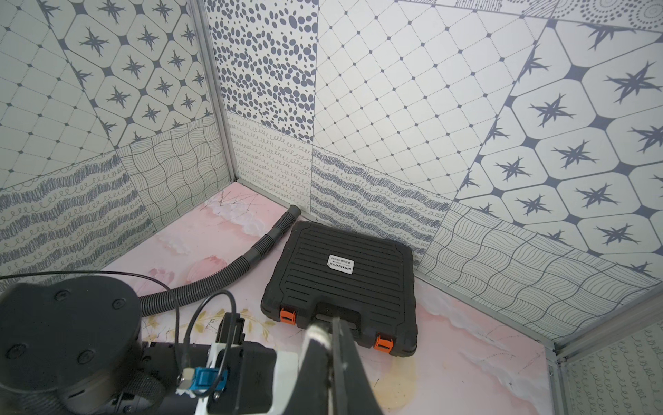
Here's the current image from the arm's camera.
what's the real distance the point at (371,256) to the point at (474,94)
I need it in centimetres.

Straight line: 42.7 cm.

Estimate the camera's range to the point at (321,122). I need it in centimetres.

The depth is 65.2 cm.

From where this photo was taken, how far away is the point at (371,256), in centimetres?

65.8 cm.

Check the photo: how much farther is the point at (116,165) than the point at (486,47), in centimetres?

Roughly 23.7 cm farther from the camera.

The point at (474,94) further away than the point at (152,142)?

no

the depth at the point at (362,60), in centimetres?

I'd say 51.5 cm.

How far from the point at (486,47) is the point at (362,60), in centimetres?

Estimated: 23.3 cm.

